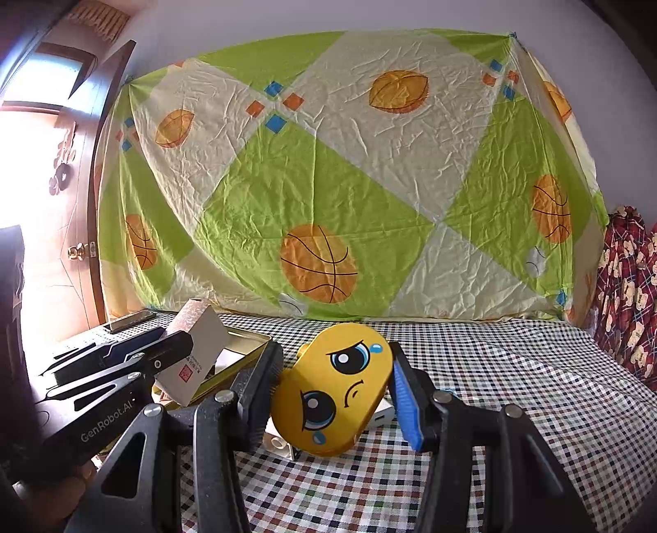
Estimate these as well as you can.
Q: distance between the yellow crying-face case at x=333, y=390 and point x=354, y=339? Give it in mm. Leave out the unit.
25

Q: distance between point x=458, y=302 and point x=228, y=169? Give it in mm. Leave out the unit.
572

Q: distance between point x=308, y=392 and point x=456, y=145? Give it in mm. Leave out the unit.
529

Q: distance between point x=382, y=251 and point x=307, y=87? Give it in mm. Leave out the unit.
400

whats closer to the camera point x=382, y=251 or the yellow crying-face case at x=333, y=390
yellow crying-face case at x=333, y=390

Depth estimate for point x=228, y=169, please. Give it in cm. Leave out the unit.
48.5

